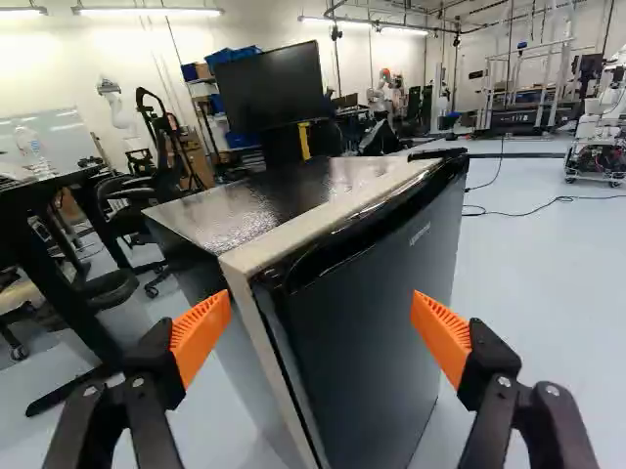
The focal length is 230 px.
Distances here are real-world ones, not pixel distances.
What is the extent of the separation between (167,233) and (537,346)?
1265mm

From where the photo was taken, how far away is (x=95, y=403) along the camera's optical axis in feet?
0.304

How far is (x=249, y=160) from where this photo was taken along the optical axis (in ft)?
15.444

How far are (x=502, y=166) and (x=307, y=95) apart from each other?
9.538 ft

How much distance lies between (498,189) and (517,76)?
14.754 ft

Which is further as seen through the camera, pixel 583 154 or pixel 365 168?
pixel 583 154

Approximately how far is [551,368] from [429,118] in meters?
8.555

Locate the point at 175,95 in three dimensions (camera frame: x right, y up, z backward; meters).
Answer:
(-2.637, 2.671, -4.096)

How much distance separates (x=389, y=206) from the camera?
272mm

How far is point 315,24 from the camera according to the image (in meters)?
5.221

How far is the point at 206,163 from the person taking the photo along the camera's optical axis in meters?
4.648

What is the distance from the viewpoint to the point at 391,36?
6.673 metres

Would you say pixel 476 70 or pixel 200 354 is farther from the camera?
pixel 476 70

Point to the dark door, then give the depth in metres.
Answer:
(381, 313), 0.279 metres

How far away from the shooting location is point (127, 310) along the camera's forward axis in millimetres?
1063

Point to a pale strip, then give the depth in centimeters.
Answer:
(328, 218), 24.1 centimeters

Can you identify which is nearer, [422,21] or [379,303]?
[379,303]

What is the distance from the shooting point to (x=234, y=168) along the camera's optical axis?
15.920ft

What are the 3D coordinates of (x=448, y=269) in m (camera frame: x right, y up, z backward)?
(0.256, -0.050, -0.477)
